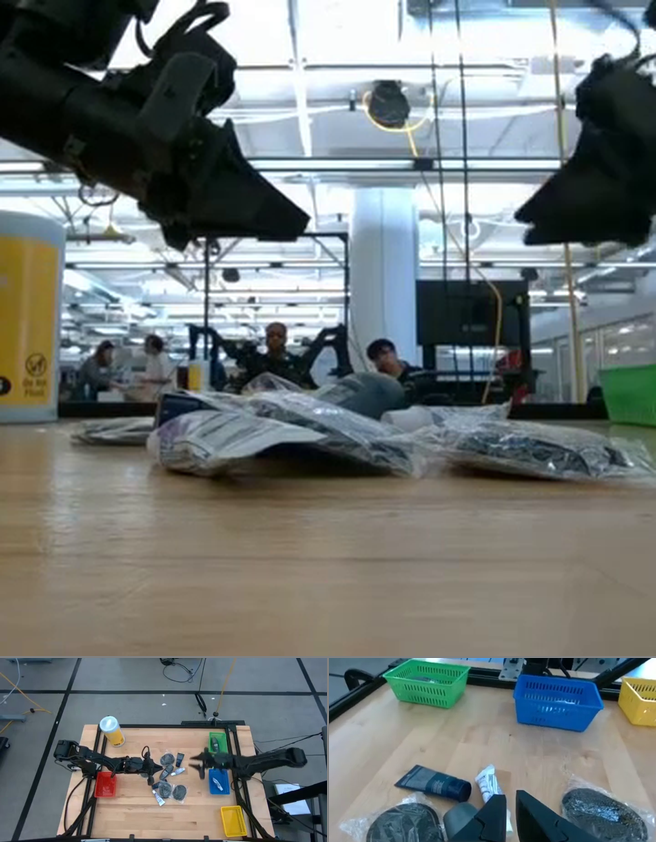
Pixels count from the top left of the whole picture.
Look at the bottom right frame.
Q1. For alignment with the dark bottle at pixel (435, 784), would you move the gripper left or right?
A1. left

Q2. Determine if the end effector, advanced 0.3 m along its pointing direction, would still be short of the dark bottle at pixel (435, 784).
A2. no

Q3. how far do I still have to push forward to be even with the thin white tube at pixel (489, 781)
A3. 0.144 m

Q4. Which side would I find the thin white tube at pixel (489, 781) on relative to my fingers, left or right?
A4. left

